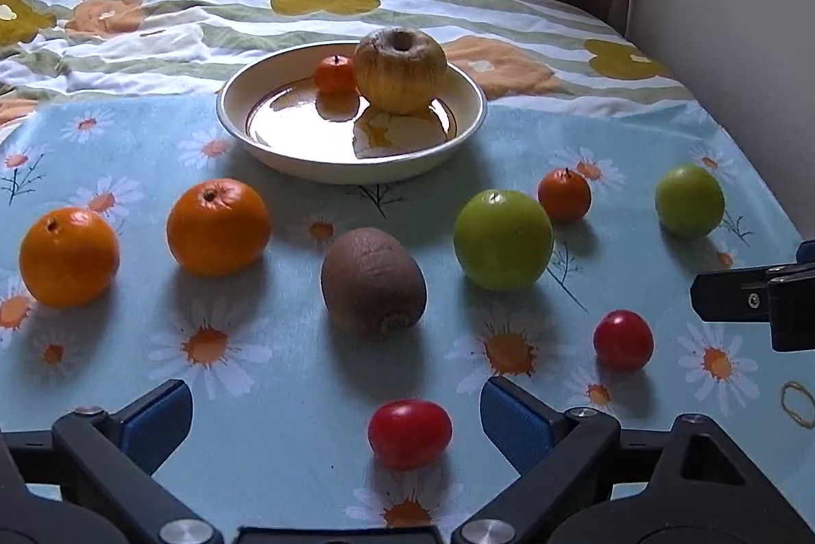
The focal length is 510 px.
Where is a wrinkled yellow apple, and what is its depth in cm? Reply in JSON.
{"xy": [398, 68], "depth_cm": 34.6}
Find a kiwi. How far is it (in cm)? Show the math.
Location: (372, 281)
Edge pixels: (324, 298), (419, 266)
Size in pixels = √((419 − 324)² + (298 − 266)²) = 100 px
True size ≈ 4.8 cm
Distance = focal length × true size ÷ size in pixels = 510 × 4.8 ÷ 100 = 24.5 cm
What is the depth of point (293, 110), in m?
0.396
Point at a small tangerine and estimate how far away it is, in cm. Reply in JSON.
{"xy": [336, 74], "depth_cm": 39.5}
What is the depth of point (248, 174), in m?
0.349
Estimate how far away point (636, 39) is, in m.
1.217
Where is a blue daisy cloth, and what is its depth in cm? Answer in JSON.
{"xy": [277, 397], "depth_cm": 23.3}
